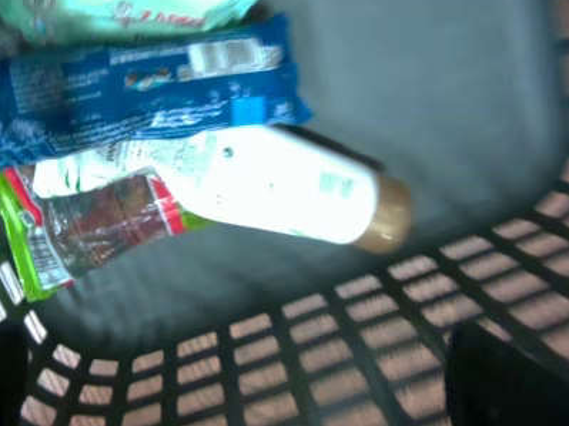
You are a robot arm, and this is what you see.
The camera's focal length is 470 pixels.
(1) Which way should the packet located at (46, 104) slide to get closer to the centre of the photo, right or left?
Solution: Right
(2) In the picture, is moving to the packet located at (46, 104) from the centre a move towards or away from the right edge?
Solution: Away from
